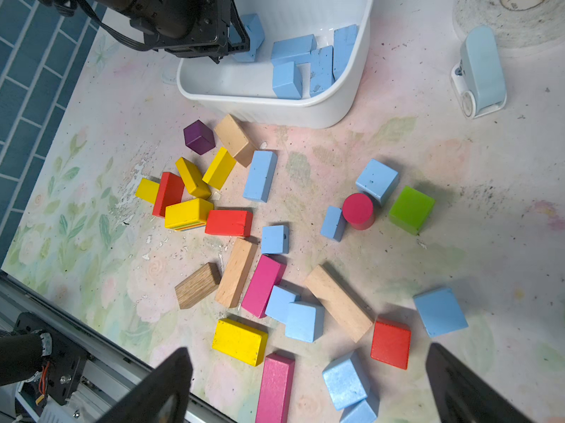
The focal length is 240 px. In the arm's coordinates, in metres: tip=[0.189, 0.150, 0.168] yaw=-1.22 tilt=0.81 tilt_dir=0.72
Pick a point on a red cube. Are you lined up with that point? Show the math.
Red cube: at (390, 348)
Going straight down, the gripper lands at: (359, 319)
Error right in the image ≈ 0.027 m
Error up in the image ≈ -0.019 m
Image right, in the arm's axes = (cos(yaw), sin(yaw)) = (cos(-1.22), sin(-1.22)) = (0.344, -0.939)
Image up, in the arm's axes = (-sin(yaw), cos(yaw)) = (0.939, 0.344)
Move = error right × image right + error up × image up = 0.027 × (0.344, -0.939) + (-0.019) × (0.939, 0.344) = (-0.009, -0.032) m
New position = tip + move = (0.189, 0.150) + (-0.009, -0.032) = (0.180, 0.118) m
Distance to move = √((-0.009)² + (-0.032)²) = 0.033 m
Lined up (within 0.02 m)? 0.033 ≥ 0.02, so no
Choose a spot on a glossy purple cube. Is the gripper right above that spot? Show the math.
Glossy purple cube: at (199, 138)
Going straight down, the gripper lands at: (359, 319)
Error right in the image ≈ -0.209 m
Error up in the image ≈ 0.216 m
Image right, in the arm's axes = (cos(yaw), sin(yaw)) = (cos(-1.22), sin(-1.22)) = (0.344, -0.939)
Image up, in the arm's axes = (-sin(yaw), cos(yaw)) = (0.939, 0.344)
Move = error right × image right + error up × image up = -0.209 × (0.344, -0.939) + 0.216 × (0.939, 0.344) = (0.131, 0.271) m
New position = tip + move = (0.189, 0.150) + (0.131, 0.271) = (0.320, 0.421) m
Distance to move = √(0.131² + 0.271²) = 0.301 m
Lined up (within 0.02 m)? 0.301 ≥ 0.02, so no
